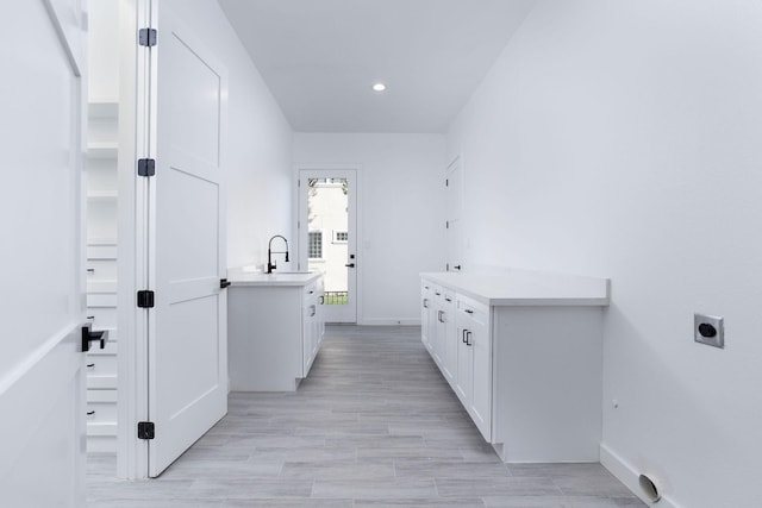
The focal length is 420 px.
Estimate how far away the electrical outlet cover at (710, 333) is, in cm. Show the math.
Edge pixels: (709, 315), (709, 346)
Physical size ≈ 10.1 cm
Size in the image = 346 − 315 = 31 px
Depth = focal length × physical size ÷ size in the image = 420 × 10.1 ÷ 31 = 136.8 cm
